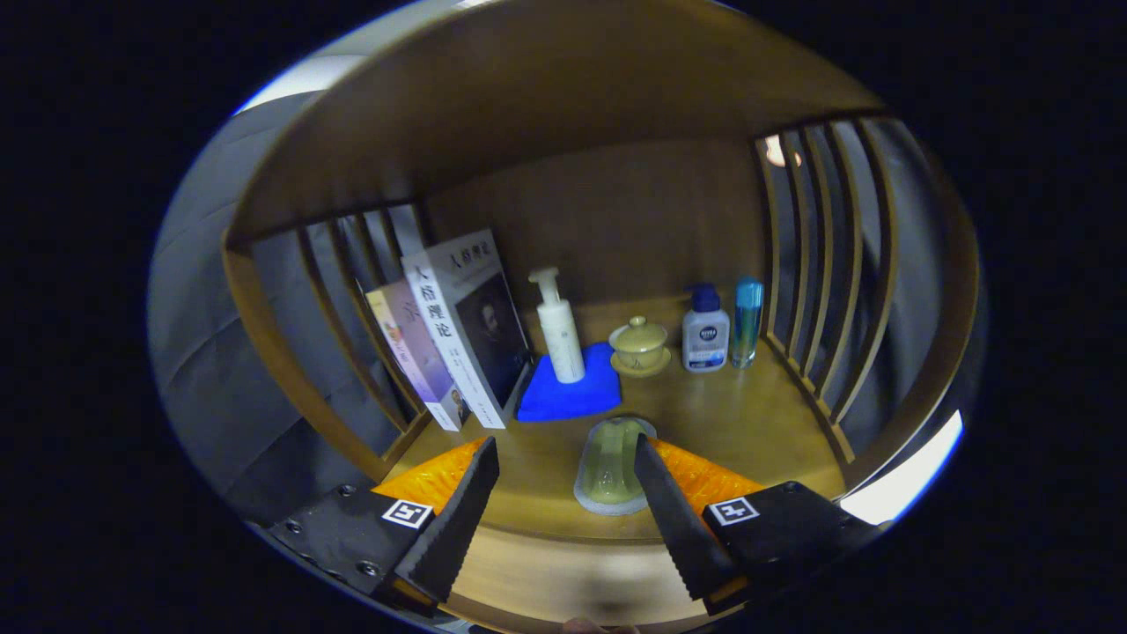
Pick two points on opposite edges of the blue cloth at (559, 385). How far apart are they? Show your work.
Actual span ≈ 12.7 cm
Edges: (524, 393), (617, 374)
Span in pixels = sqrt((617 - 524)^2 + (393 - 374)^2) = 95 px
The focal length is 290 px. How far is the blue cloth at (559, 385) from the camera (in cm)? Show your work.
Depth = focal length * actual span / span in pixels = 290 * 12.7 / 95 = 38.8 cm
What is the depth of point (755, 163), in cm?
27.4
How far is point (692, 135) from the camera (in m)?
0.273
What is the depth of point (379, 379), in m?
0.317
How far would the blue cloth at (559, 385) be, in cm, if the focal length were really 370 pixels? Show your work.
Depth = focal length * actual span / span in pixels = 370 * 12.7 / 95 = 49.5 cm
